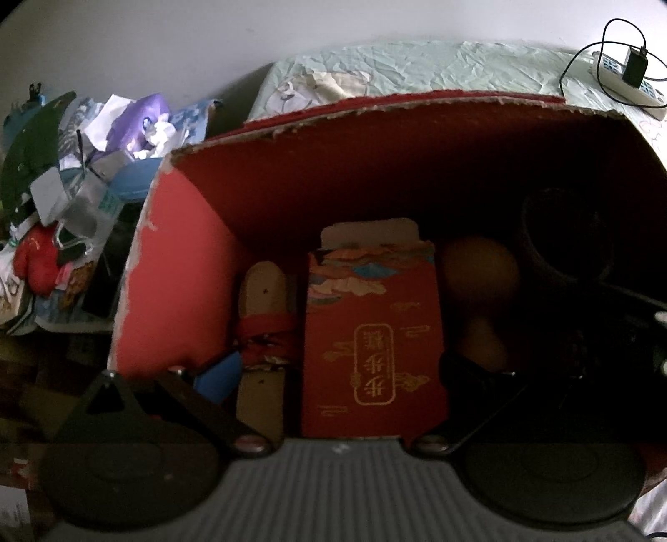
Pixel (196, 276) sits 7.1 inches from the camera.
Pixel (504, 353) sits 6.8 inches from the camera.
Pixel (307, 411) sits 6.4 inches from the camera.
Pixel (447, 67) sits 14.7 inches from the camera.
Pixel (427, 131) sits 6.1 inches from the camera.
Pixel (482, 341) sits 6.8 inches from the camera.
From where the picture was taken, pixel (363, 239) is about 8.6 inches away.
